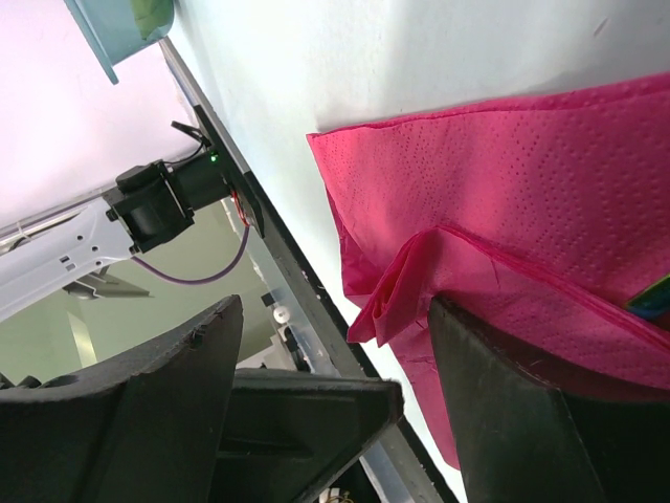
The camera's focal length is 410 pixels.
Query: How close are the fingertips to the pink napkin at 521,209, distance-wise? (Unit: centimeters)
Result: 7.8cm
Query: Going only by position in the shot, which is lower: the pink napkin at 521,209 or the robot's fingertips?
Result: the robot's fingertips
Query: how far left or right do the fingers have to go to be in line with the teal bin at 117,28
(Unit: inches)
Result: left: 7.5in
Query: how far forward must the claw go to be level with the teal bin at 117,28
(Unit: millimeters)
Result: 288mm
